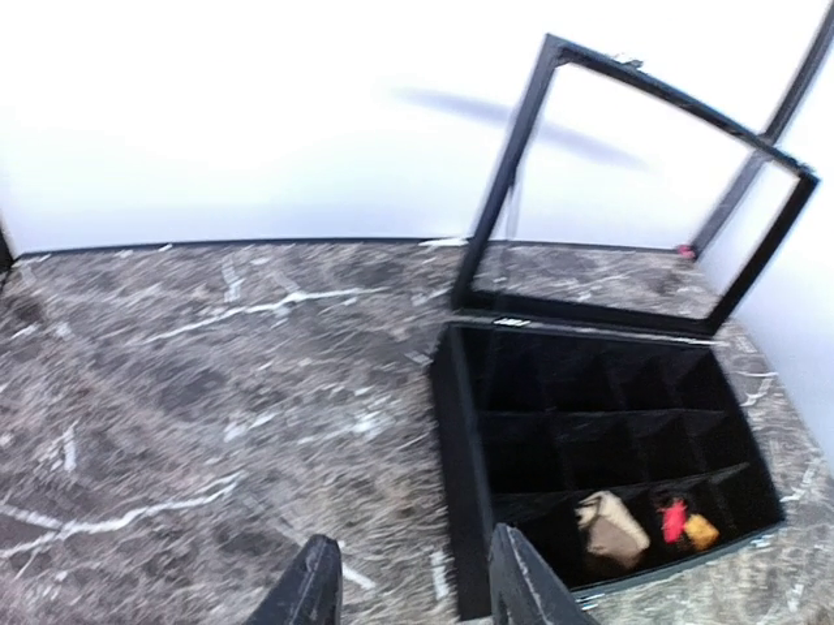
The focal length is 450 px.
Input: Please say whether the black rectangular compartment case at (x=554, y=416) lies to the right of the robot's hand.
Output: yes
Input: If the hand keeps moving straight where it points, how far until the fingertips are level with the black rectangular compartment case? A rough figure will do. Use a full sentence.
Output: The approach-axis offset between the TCP and the black rectangular compartment case is 23 cm.
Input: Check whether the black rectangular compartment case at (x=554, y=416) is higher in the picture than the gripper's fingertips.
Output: Yes.
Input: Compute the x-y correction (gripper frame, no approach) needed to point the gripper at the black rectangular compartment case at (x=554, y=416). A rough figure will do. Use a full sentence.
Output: The gripper should go 12 cm to the right and 14 cm down.
